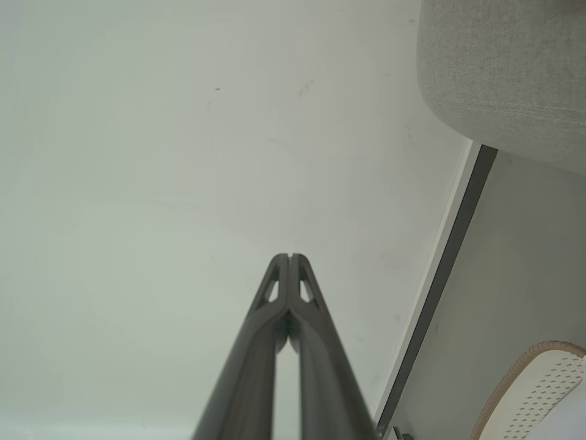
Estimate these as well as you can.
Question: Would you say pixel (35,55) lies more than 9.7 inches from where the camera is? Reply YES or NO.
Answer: YES

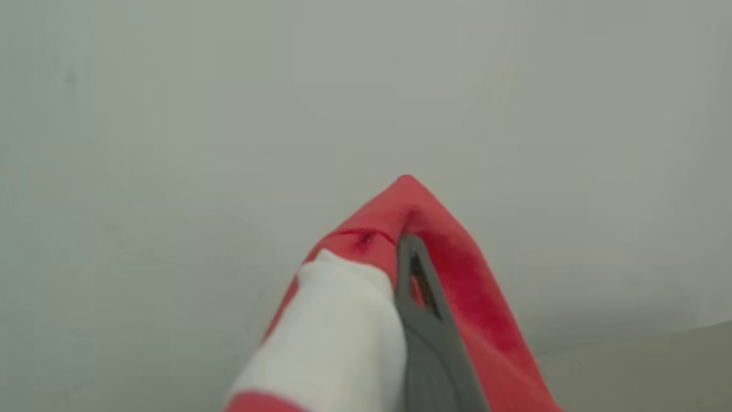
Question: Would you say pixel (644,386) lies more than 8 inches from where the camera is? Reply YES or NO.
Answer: YES

